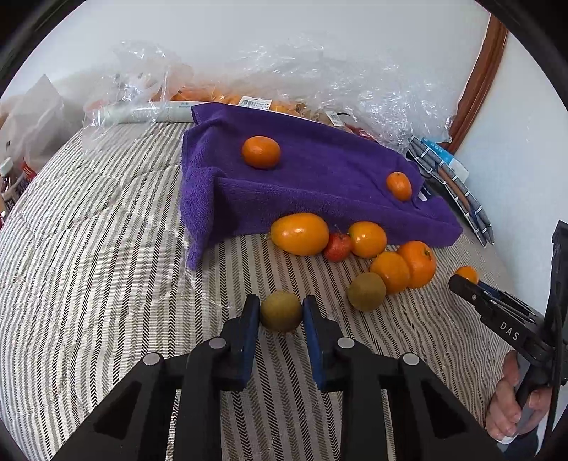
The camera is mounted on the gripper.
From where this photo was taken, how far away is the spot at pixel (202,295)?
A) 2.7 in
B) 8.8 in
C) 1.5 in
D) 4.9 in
D) 4.9 in
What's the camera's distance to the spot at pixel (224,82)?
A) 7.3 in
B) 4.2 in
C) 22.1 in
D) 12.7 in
D) 12.7 in
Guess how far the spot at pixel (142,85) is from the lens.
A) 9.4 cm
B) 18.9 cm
B) 18.9 cm
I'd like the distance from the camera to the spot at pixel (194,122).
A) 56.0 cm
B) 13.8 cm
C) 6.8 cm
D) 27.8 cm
D) 27.8 cm
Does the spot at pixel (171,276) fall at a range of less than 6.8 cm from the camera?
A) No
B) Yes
A) No
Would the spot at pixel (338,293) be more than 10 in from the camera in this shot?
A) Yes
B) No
B) No
